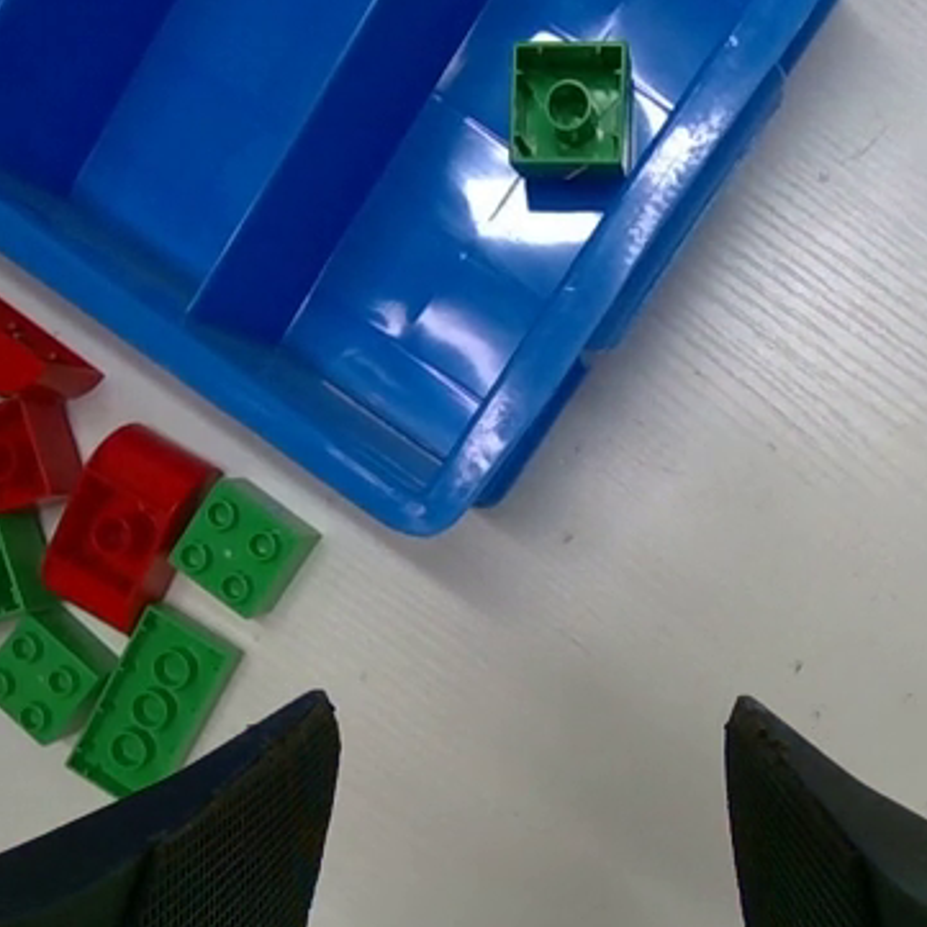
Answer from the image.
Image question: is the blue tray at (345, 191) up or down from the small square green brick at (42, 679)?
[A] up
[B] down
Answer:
[A]
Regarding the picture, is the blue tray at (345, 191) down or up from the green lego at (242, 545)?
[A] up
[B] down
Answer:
[A]
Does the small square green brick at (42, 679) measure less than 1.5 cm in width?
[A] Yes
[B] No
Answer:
[B]
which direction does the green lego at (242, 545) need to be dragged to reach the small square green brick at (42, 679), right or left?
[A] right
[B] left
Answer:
[B]
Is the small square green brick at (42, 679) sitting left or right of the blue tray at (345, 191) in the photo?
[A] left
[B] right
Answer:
[A]
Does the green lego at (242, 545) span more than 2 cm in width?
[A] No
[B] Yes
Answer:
[B]
